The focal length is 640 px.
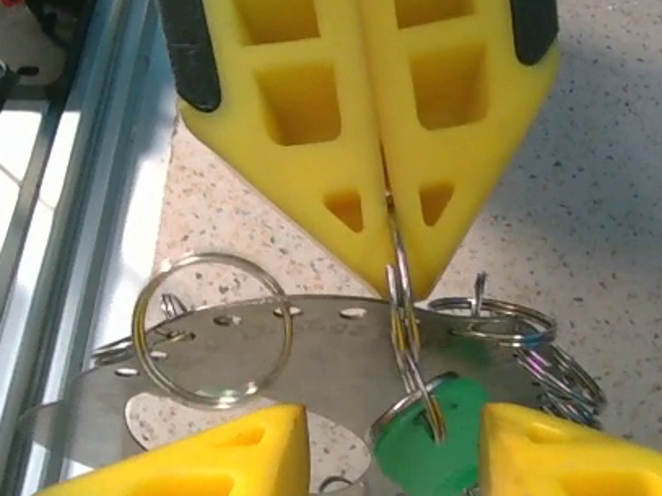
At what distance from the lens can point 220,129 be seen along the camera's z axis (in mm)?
85

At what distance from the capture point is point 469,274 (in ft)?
0.918

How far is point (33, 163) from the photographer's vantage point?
1.011 feet

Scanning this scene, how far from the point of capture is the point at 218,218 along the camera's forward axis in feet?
0.959

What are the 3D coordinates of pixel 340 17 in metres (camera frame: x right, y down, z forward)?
(0.001, -0.030, 0.080)

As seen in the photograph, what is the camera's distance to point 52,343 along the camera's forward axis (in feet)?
0.888

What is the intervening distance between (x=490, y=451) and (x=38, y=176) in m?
0.278

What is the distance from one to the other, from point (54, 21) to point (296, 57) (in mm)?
309

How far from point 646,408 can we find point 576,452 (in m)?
0.208

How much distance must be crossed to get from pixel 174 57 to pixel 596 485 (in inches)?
2.88

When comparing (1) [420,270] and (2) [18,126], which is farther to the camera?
(2) [18,126]

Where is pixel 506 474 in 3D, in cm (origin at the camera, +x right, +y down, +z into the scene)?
(2.1, 2.7, 7.5)

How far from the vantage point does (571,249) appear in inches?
11.23

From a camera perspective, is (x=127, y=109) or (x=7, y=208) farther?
(x=127, y=109)

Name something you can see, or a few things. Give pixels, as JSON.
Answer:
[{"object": "green-headed key", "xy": [431, 441]}, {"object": "keyring", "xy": [397, 278]}]

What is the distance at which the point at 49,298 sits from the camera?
27.9 cm

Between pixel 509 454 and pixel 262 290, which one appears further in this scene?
pixel 262 290

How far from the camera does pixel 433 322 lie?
10.7 centimetres
